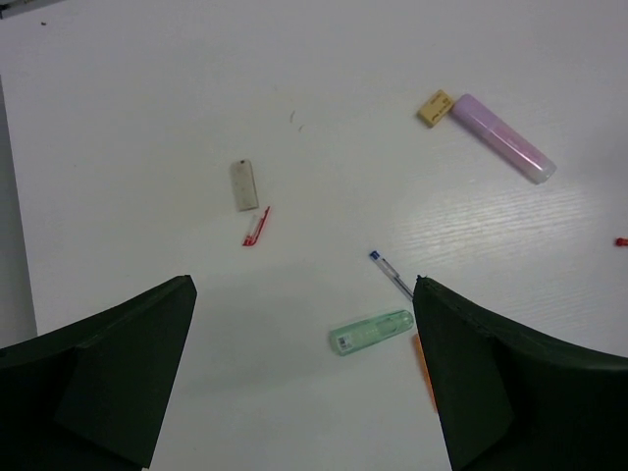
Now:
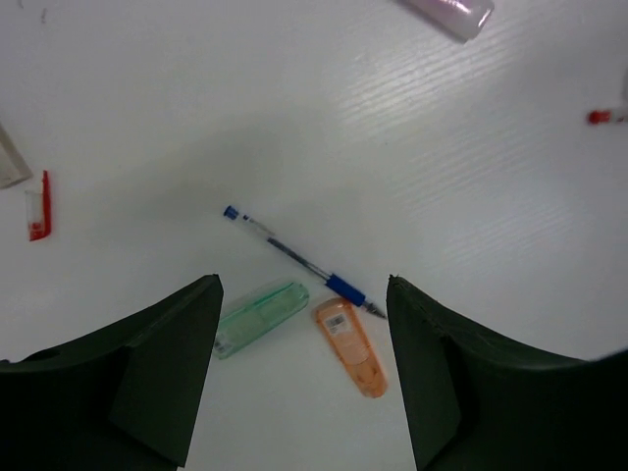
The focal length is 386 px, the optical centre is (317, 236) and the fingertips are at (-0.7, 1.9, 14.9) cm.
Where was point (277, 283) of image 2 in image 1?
[394, 308]
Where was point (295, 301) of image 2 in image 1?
[404, 323]
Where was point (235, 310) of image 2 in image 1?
[361, 321]
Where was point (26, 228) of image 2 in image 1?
[243, 236]
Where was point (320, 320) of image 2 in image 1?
[419, 340]
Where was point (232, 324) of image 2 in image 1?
[356, 329]
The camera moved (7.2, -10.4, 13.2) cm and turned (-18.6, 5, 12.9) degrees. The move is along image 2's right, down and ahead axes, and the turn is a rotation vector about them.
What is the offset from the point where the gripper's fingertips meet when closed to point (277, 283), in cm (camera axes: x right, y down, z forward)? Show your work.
In image 1: (394, 308)
Lens distortion: small
Without the rotation = (394, 308) rotated by (18.6, -5, -12.9) degrees = (359, 167)
Shift in y = 167 - 283 = -116 px
Pixels from centre = 167 - 236 = -69 px
Depth = (focal length * move down - pixels from centre * move ahead) / shift = (386 * (-10.4) - (-69) * 13.2) / (-116) = (-4014.4 - (-910.8)) / (-116) = -3103.6 / (-116) = 26.8 cm
Right of the camera = (x - centre x) * depth / focal length = (277 - 317) * 26.8 / 386 = -2.8 cm
Down from the camera = (y - centre y) * depth / focal length = (283 - 236) * 26.8 / 386 = 3.3 cm
Offset = (right, down, depth) - fingertips = (-2.8, 3.3, 26.8) - (-0.7, 1.9, 14.9) = (-2.1, 1.4, 11.9) cm
Between the fingers? no
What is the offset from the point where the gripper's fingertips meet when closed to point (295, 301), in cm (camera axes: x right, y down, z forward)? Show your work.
In image 1: (404, 323)
Lens distortion: small
Without the rotation = (404, 323) rotated by (18.6, -5, -12.9) degrees = (371, 179)
Shift in y = 179 - 301 = -122 px
Pixels from centre = 179 - 236 = -57 px
Depth = (focal length * move down - pixels from centre * move ahead) / shift = (386 * (-10.4) - (-57) * 13.2) / (-122) = (-4014.4 - (-752.4)) / (-122) = -3262 / (-122) = 26.7 cm
Right of the camera = (x - centre x) * depth / focal length = (295 - 317) * 26.7 / 386 = -1.5 cm
Down from the camera = (y - centre y) * depth / focal length = (301 - 236) * 26.7 / 386 = 4.5 cm
Offset = (right, down, depth) - fingertips = (-1.5, 4.5, 26.7) - (-0.7, 1.9, 14.9) = (-0.8, 2.6, 11.8) cm
Between the fingers? no
